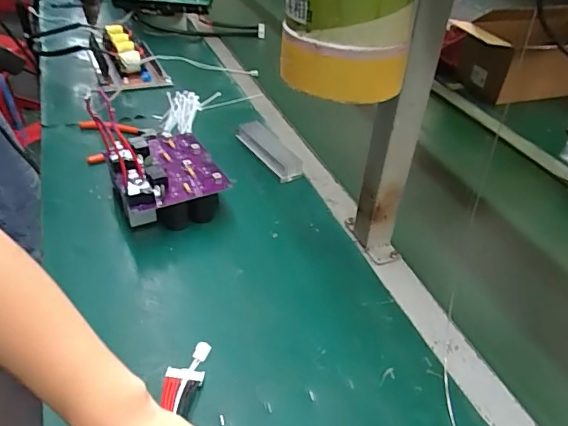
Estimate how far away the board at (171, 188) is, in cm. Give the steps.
Opposite edges: (112, 181), (230, 182)
True size ≈ 17.2 cm
Size in the image = √((230 − 112)² + (182 − 181)²) = 118 px
Focal length ≈ 470 px
Depth = focal length × true size / size in the image = 470 × 17.2 / 118 = 68.5 cm
